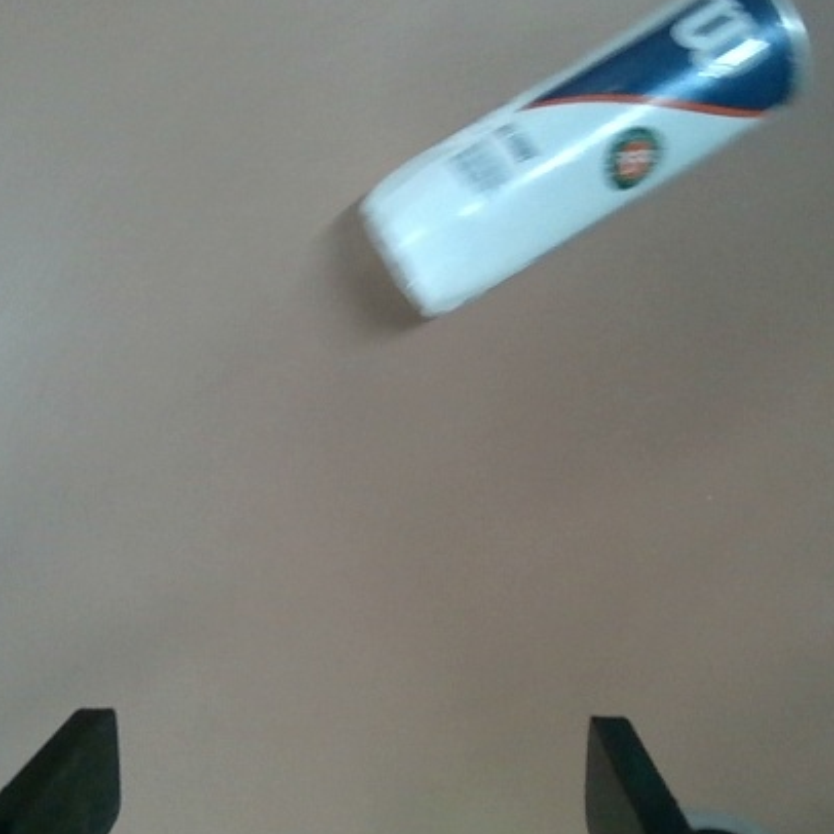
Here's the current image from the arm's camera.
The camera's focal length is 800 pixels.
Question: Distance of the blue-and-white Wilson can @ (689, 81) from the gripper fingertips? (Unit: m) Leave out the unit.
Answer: 0.341

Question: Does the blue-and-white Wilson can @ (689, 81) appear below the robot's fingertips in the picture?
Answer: no

